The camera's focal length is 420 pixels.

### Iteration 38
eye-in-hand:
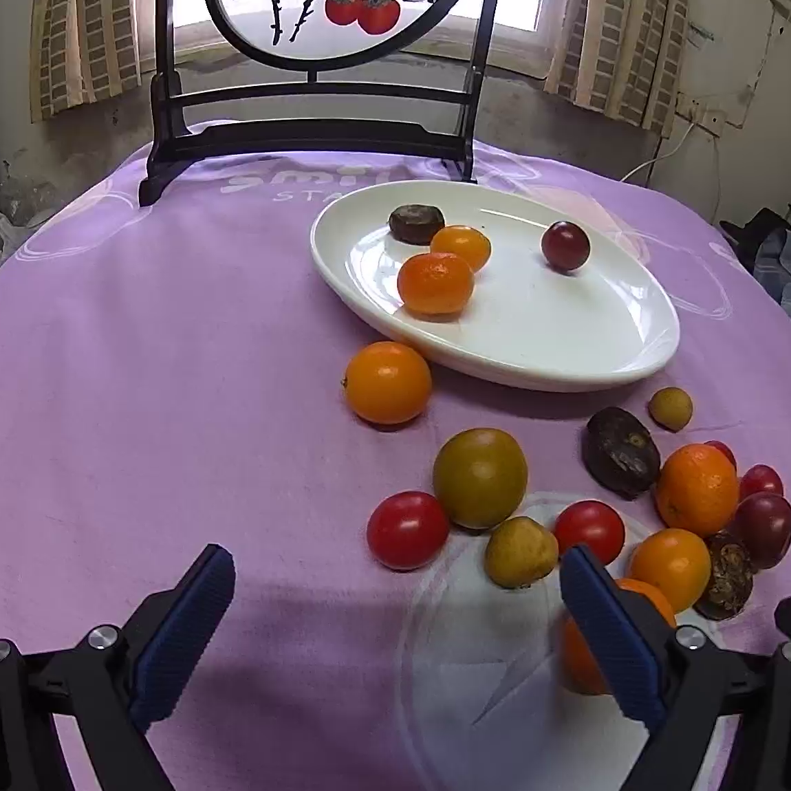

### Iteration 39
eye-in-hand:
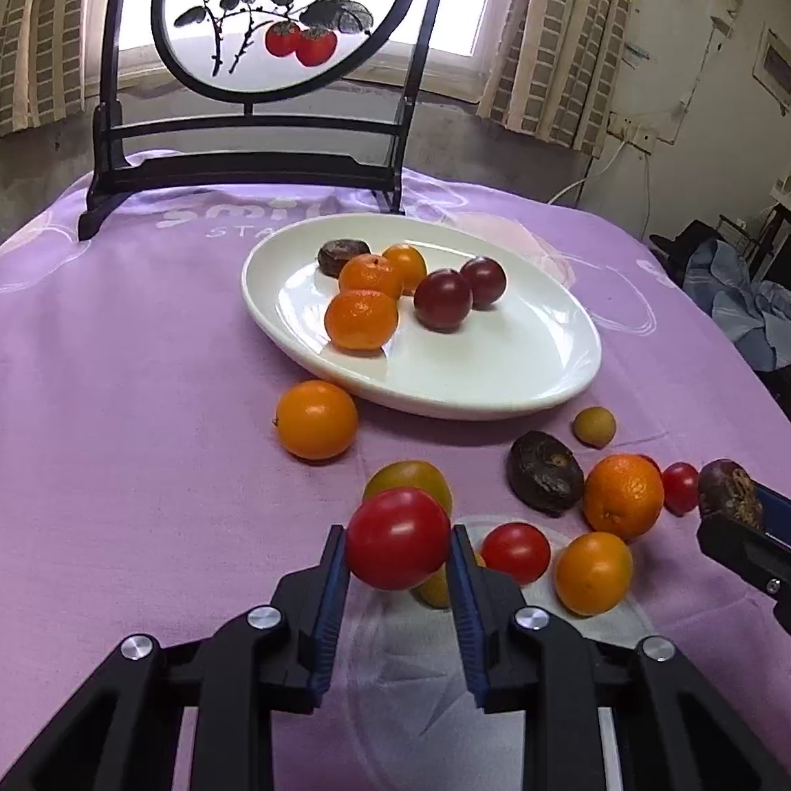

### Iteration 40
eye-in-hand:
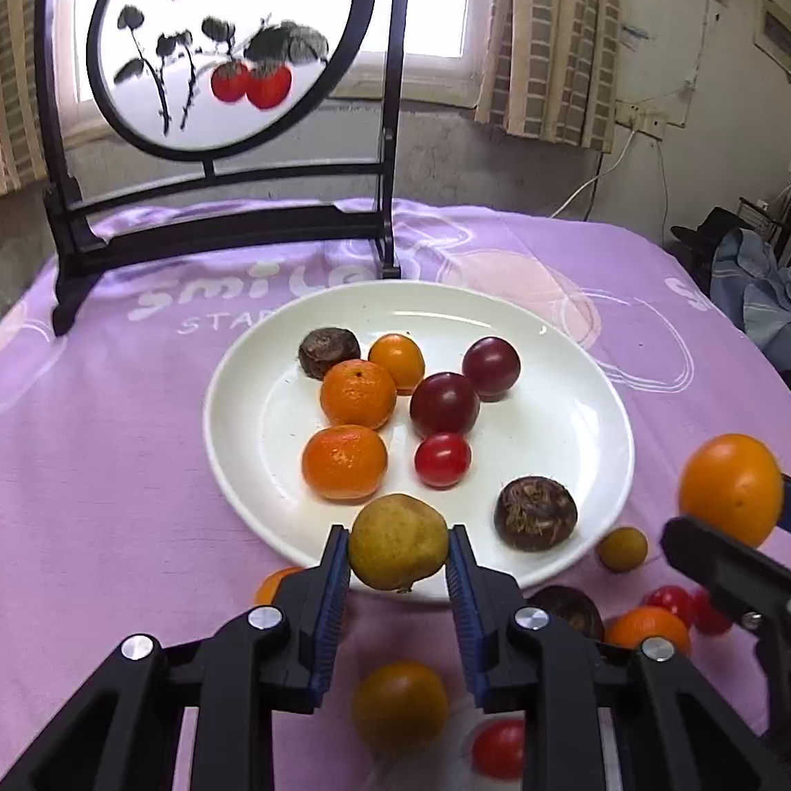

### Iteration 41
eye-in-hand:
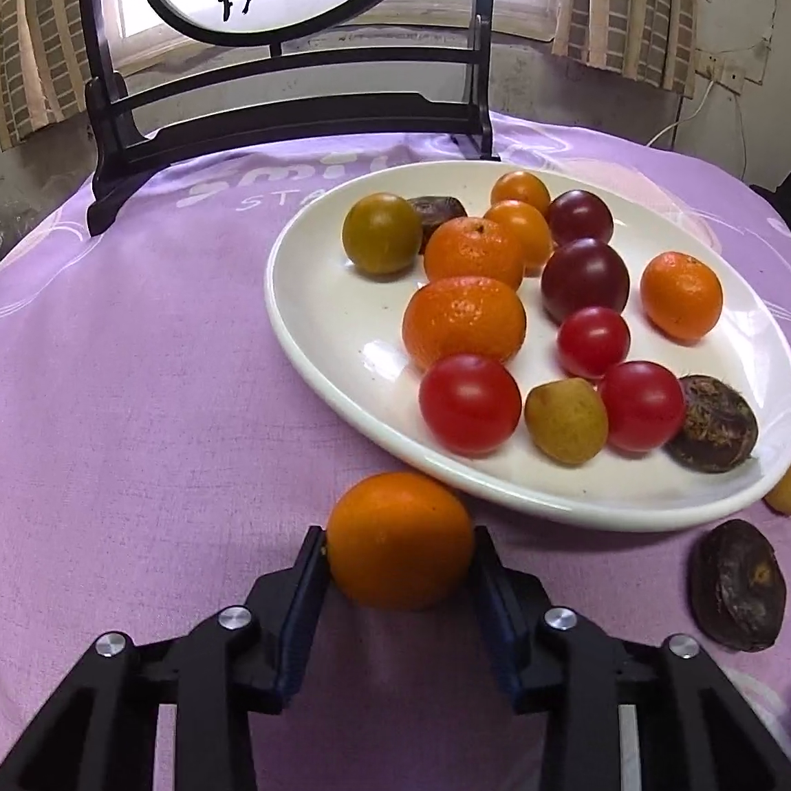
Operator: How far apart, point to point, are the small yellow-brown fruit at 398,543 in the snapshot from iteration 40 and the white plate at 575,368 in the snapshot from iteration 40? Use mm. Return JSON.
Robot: {"estimate_mm": 231}
